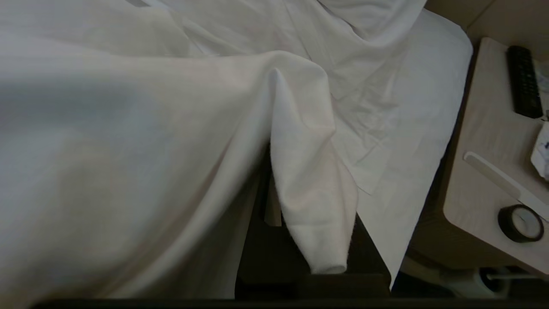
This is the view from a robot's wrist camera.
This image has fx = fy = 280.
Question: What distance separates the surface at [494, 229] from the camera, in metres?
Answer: 0.53 m from the camera.

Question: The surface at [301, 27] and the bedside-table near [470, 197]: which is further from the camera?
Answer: The more distant is the bedside-table near [470, 197].

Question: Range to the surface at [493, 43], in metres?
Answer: I'd estimate 0.78 m.

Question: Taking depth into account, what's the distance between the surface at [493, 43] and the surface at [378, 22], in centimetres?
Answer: Best guess: 60 cm.

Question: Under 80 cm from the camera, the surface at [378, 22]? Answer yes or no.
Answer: Yes

